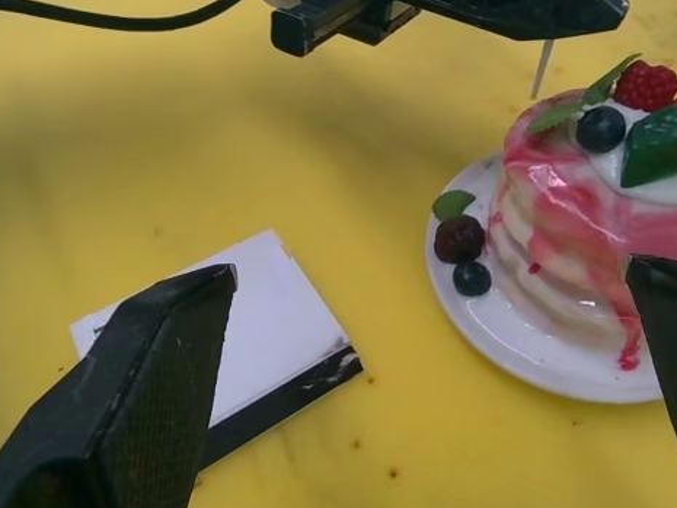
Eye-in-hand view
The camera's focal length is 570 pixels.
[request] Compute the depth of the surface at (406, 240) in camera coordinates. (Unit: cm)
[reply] 24.6
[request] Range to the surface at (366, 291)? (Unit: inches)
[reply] 9.1
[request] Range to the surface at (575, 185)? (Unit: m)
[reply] 0.168
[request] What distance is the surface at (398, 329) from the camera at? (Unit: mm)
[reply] 221
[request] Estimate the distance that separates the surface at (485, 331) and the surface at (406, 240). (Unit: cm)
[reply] 5.7
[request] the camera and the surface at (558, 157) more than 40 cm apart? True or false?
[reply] false
